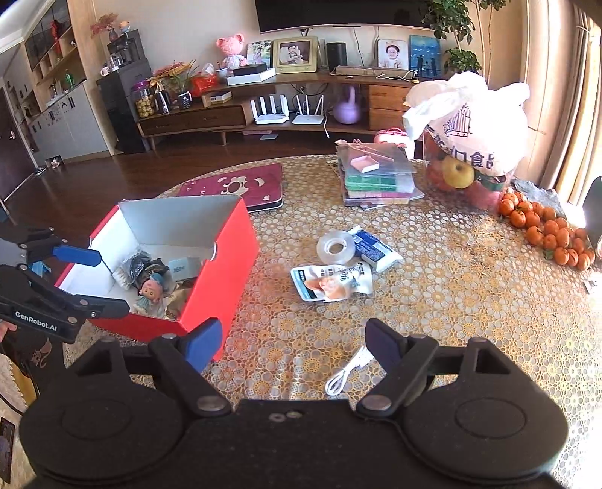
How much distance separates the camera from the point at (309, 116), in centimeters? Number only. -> 173.8
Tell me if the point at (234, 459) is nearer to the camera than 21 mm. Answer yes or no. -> no
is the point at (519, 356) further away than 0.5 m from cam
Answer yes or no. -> no
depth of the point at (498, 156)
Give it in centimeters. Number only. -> 35.9
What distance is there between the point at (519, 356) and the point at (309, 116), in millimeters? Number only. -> 1843
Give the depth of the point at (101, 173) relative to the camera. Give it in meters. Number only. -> 2.266
